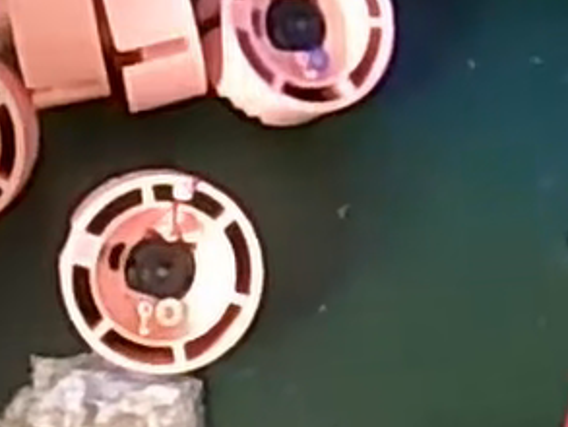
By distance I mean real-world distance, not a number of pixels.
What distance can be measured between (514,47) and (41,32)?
0.488ft

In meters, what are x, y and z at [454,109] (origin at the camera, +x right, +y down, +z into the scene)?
(0.053, -0.032, 0.431)

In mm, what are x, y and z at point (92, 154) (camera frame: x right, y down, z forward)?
(-60, -18, 425)

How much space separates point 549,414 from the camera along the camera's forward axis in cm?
39.6

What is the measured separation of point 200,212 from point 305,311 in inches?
1.90

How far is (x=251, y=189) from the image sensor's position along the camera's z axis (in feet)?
1.385

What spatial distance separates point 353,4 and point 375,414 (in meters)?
0.122

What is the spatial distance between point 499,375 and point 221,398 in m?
0.081

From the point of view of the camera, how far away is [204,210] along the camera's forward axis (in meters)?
0.378

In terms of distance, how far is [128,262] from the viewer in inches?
14.99

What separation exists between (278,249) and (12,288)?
0.087 m

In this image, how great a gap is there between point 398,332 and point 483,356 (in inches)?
1.01

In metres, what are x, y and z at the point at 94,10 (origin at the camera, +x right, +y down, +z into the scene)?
(-0.053, -0.057, 0.382)

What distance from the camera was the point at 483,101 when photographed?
0.431m

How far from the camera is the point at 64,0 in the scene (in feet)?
1.247

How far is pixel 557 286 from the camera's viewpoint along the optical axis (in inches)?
16.18

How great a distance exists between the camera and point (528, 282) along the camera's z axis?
0.411 meters

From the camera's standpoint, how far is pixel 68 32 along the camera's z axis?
383mm
